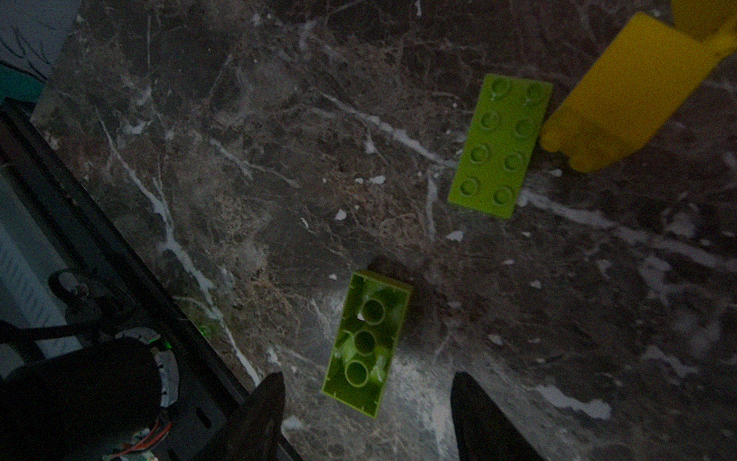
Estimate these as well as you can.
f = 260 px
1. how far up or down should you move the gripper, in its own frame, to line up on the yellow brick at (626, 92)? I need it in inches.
Up 3.5 inches.
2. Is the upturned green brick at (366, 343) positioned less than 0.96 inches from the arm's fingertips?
No.
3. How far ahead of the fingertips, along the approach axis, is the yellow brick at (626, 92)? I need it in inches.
Around 1.9 inches.
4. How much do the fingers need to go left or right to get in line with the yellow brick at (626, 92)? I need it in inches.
Right 3.9 inches.
